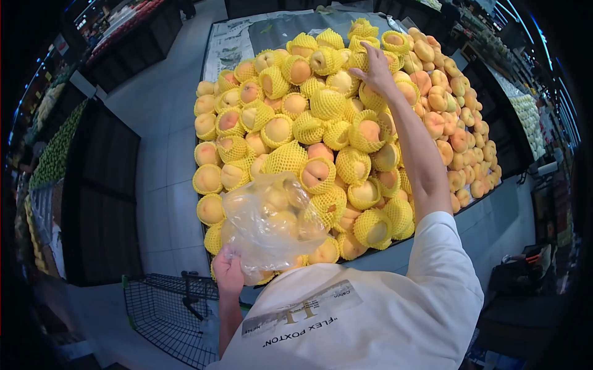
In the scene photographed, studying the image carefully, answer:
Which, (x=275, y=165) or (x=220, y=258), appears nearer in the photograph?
(x=220, y=258)

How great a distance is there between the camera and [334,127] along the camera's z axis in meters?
0.44

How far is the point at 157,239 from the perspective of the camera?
1303 millimetres

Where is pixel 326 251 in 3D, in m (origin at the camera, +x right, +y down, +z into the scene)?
(0.079, 0.161, 0.474)

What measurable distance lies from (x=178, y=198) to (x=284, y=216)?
1.35 m

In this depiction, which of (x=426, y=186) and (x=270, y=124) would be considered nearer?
(x=426, y=186)

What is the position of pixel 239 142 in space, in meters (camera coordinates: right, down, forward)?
(-0.154, -0.129, 0.493)

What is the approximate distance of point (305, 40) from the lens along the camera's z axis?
453mm

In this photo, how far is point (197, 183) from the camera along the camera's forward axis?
1.628ft

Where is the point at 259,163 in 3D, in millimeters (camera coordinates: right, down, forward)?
(-97, -71, 495)

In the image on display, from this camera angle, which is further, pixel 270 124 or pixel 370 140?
pixel 270 124

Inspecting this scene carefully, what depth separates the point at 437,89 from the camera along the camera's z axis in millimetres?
428

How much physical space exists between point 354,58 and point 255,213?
0.42 metres

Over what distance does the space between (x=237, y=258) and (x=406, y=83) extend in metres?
0.59

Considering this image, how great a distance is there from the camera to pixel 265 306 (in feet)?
0.98

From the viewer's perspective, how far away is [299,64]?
0.41m

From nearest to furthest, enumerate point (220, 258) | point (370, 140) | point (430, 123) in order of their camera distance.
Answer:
point (220, 258) → point (370, 140) → point (430, 123)

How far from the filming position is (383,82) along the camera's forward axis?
341 mm

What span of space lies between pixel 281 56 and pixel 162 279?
123.8 centimetres

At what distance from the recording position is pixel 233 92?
505 millimetres

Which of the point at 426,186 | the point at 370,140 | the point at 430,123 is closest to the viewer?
the point at 426,186

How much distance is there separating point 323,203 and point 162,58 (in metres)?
2.93

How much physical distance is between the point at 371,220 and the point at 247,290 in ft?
1.62
